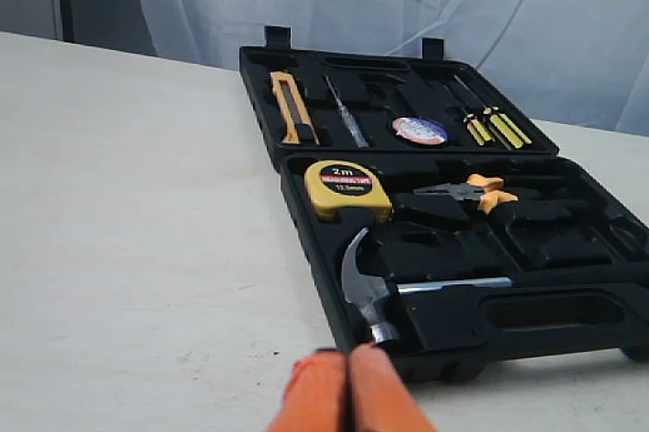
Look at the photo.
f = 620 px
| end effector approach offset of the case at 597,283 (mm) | 259 |
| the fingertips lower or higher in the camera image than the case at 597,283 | lower |
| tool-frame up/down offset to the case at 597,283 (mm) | down: 99 |
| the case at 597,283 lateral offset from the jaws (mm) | right: 162 |
